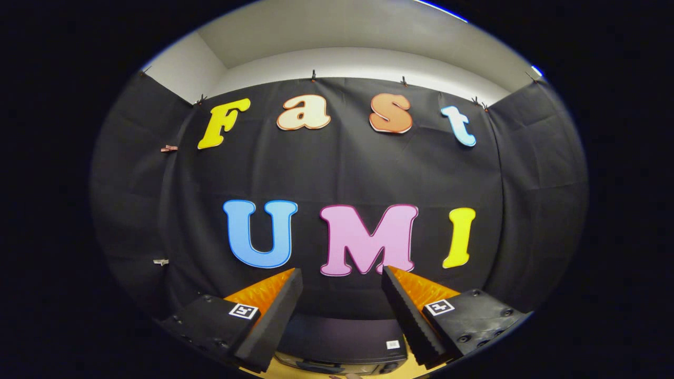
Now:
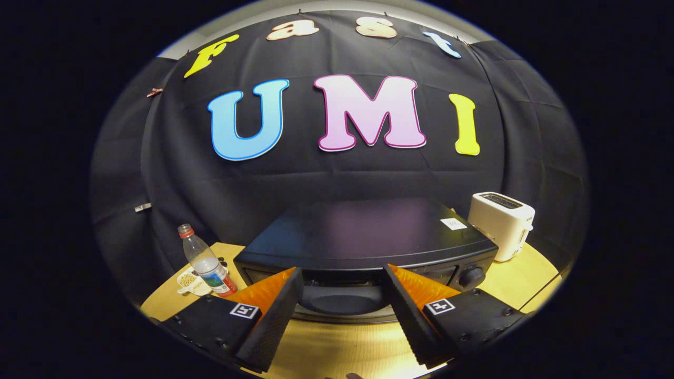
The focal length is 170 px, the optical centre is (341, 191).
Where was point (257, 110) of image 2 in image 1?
[268, 229]
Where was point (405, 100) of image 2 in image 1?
[402, 231]
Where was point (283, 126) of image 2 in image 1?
[291, 250]
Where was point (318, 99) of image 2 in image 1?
[323, 230]
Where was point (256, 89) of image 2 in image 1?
[267, 207]
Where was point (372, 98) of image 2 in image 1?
[371, 233]
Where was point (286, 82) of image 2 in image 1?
[295, 206]
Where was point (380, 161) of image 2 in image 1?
[372, 283]
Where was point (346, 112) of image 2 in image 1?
[346, 247]
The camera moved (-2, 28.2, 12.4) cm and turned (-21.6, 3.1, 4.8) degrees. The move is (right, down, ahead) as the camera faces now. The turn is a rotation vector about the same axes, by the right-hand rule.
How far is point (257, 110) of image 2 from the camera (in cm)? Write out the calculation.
Match in image 1: (268, 229)
Lens distortion: too large to triangulate
Estimated depth: about 46.4 cm
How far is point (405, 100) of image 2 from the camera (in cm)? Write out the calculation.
Match in image 1: (402, 231)
Lens distortion: too large to triangulate
Estimated depth: about 47.0 cm
